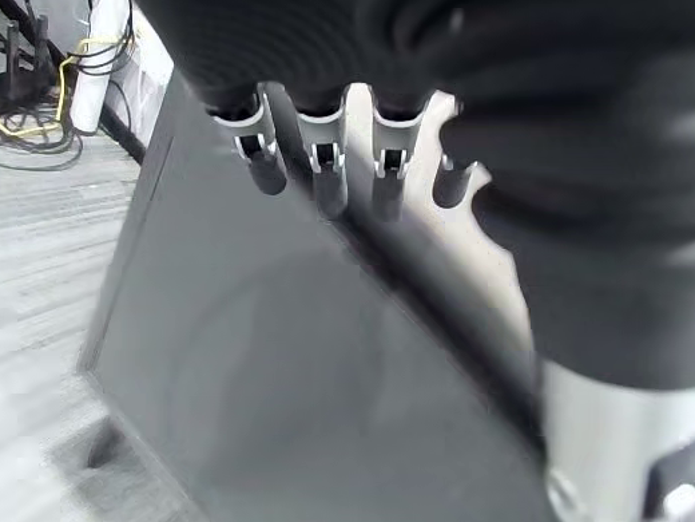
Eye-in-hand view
Question: Is the separation between pixel 547,174 and the camera under 9 cm? (yes/no)
Answer: Yes

Question: Between pixel 52,451 and pixel 423,47, what's closest to the camera?
Answer: Pixel 423,47, I think.

Question: distance from pixel 52,451 to pixel 40,97?
Answer: About 80.5 cm apart.

